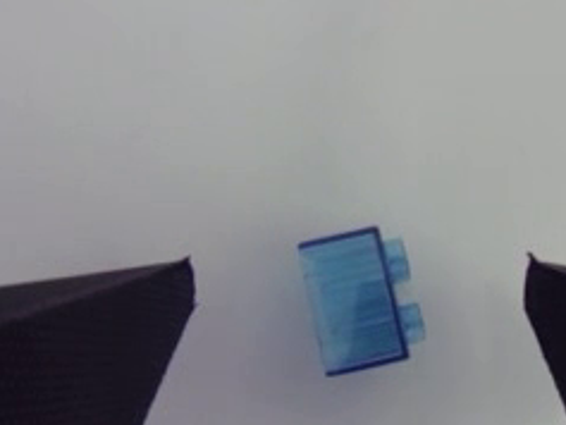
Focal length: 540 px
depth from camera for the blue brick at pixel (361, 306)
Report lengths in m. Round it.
0.12 m
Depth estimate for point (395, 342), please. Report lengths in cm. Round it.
12 cm
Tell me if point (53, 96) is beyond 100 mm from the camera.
Yep
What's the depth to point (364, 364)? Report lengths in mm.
120 mm
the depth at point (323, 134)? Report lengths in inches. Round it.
6 in
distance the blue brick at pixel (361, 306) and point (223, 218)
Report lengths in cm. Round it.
6 cm
